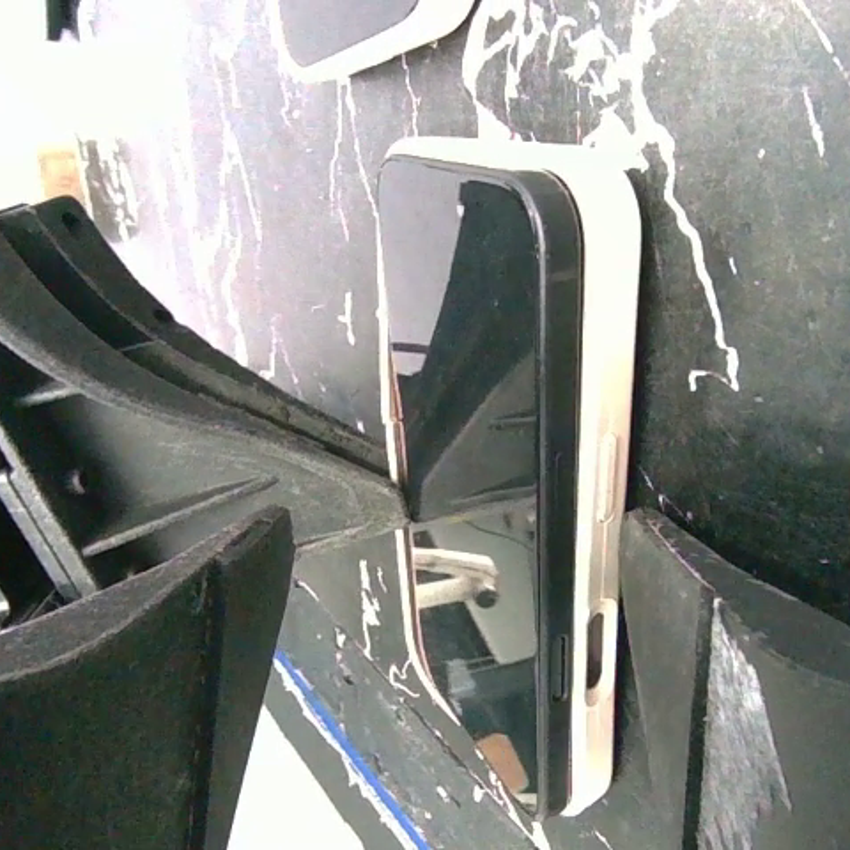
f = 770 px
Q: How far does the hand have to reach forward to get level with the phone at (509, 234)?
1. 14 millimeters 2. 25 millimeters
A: 2
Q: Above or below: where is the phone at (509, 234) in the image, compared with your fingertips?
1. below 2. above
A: 2
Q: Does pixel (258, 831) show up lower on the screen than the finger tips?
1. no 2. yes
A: 2
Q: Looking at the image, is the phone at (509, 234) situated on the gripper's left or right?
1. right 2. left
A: 1
